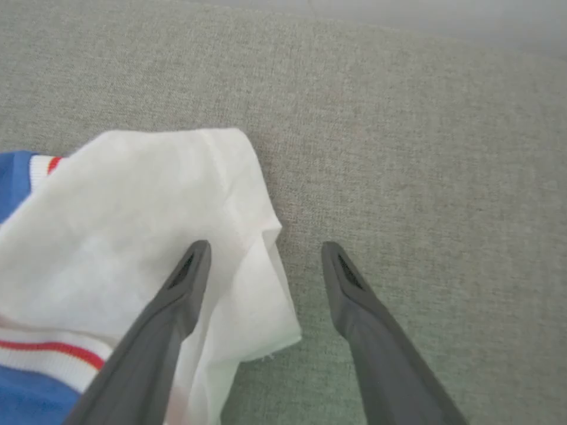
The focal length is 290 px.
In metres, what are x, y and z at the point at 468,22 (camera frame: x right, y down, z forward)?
(0.160, -0.165, 0.254)

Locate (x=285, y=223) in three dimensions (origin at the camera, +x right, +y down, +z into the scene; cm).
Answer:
(0.1, 0.5, 12.6)

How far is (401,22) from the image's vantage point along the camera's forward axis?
0.267 meters

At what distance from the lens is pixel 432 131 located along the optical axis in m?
0.145

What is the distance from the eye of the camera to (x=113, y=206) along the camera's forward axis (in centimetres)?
8.7

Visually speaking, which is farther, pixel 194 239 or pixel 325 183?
pixel 325 183

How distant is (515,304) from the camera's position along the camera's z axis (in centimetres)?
12.5

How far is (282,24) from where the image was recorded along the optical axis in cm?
16.2

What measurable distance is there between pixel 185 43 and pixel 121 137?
0.288 ft

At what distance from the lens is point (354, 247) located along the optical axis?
12.5 centimetres

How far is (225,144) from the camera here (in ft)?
0.382

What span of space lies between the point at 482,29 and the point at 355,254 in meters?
0.267

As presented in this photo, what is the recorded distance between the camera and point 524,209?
5.38 inches

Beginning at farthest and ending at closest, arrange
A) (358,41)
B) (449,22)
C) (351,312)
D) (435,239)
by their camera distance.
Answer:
(449,22) > (358,41) > (435,239) > (351,312)

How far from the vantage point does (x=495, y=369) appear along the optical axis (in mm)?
117

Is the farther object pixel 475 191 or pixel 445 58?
pixel 445 58

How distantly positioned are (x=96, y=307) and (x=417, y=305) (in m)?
0.116

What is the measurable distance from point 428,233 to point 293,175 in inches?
2.50

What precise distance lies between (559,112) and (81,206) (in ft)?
0.728

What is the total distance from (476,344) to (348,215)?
0.071m

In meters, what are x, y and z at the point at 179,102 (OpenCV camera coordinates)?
(-0.052, -0.054, 0.141)

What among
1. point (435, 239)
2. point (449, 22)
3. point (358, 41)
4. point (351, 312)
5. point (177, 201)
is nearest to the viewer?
point (351, 312)

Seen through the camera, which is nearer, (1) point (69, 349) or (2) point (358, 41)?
(1) point (69, 349)
